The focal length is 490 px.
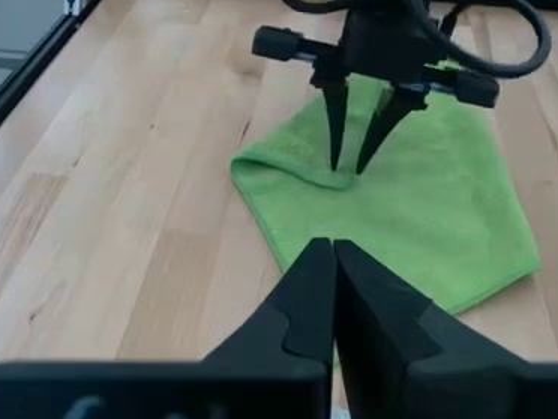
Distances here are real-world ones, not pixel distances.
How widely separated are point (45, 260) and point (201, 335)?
132mm

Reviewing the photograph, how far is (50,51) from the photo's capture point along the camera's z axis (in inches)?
20.95

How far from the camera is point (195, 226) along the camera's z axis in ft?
1.242

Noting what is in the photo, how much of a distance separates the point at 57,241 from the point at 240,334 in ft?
1.123

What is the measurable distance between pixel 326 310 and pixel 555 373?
39 millimetres

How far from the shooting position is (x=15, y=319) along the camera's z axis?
0.326 meters

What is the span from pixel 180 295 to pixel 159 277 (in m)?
0.022

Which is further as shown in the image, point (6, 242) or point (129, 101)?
point (129, 101)

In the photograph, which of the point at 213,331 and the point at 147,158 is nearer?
the point at 213,331

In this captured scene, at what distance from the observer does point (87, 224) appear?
0.379 metres

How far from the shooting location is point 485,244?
1.207 ft

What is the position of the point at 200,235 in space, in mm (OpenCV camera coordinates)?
(-60, 19, 373)

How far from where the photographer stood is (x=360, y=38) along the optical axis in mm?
322

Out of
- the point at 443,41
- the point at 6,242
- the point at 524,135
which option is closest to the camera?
the point at 443,41

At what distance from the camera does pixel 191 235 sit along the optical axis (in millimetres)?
373

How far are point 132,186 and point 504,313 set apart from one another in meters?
0.298

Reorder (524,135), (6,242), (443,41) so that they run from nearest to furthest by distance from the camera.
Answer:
(443,41)
(6,242)
(524,135)

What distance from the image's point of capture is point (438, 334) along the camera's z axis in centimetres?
6.4

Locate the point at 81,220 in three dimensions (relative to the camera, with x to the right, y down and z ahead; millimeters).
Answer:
(-153, 8, 381)

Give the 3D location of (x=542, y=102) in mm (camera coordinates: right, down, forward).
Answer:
(270, -109, 486)

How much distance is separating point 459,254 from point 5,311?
1.052 feet

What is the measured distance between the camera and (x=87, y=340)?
317 mm

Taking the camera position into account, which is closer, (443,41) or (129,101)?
(443,41)
